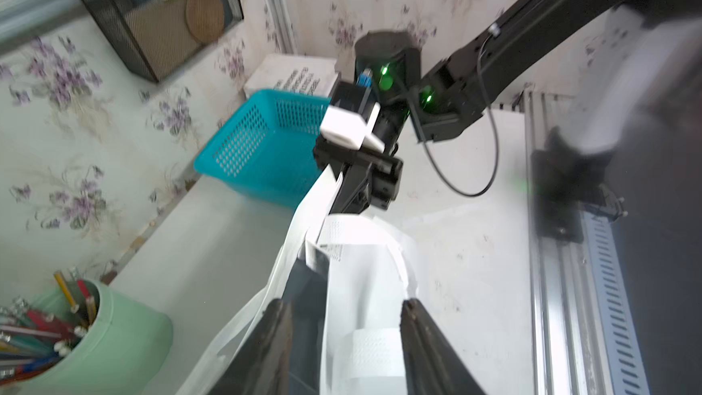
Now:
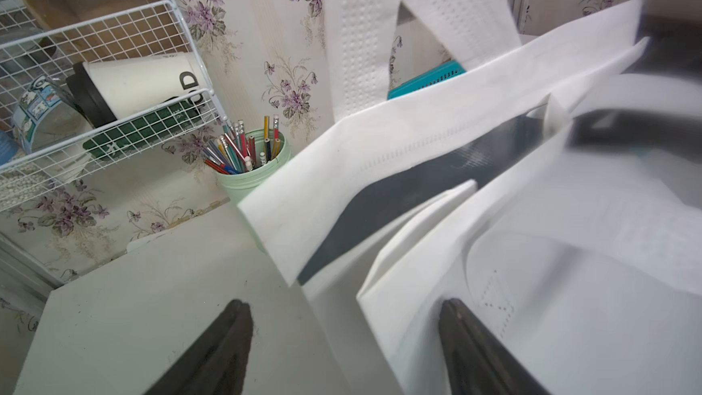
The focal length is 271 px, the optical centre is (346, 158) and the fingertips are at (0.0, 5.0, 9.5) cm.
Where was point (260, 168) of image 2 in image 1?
[83, 342]
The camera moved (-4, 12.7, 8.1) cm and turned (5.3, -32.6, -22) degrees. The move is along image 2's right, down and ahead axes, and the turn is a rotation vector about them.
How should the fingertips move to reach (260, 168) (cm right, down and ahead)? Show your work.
In image 1: (83, 342)
Lens distortion: small, but non-square pixels can throw off triangulation
Depth by eye: about 33.7 cm
Right of the camera = (x - centre x) * depth / focal length = (260 - 346) * 33.7 / 271 = -10.7 cm
Down from the camera = (y - centre y) * depth / focal length = (168 - 158) * 33.7 / 271 = 1.2 cm
From the fingertips = (right, down, depth) - fingertips = (-10.7, 1.2, 33.7) - (0.0, 5.0, 9.5) = (-10.7, -3.8, 24.2) cm
Would closing now pinch that exact spot? no
